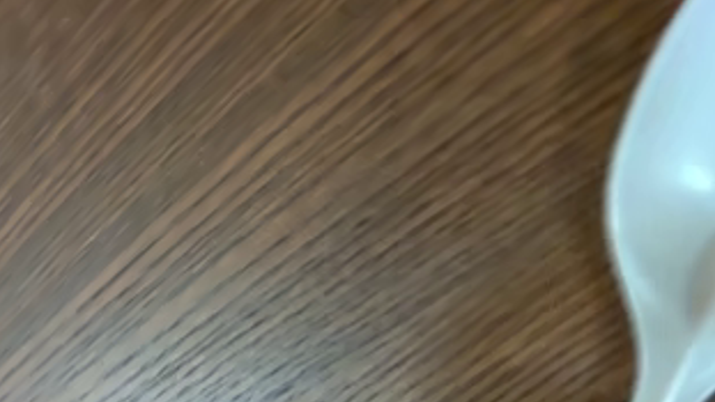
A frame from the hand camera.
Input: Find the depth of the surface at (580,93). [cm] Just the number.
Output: 10.8
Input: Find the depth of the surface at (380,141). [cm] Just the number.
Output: 12.0
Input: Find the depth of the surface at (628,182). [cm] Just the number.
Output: 10.2
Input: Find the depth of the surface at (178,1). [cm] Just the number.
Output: 13.3
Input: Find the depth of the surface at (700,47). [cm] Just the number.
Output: 9.8
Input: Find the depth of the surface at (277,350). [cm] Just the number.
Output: 13.0
